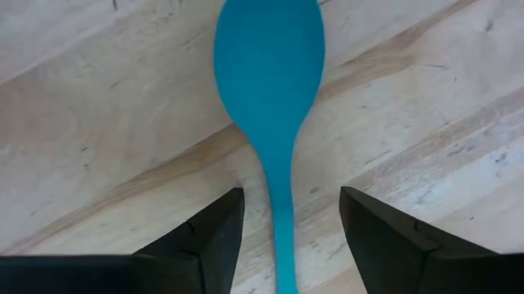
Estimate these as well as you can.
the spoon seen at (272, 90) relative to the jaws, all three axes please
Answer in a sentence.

To touch the spoon seen at (272, 90), the robot must shift its gripper 7 millimeters left, 43 millimeters up and 4 millimeters back.

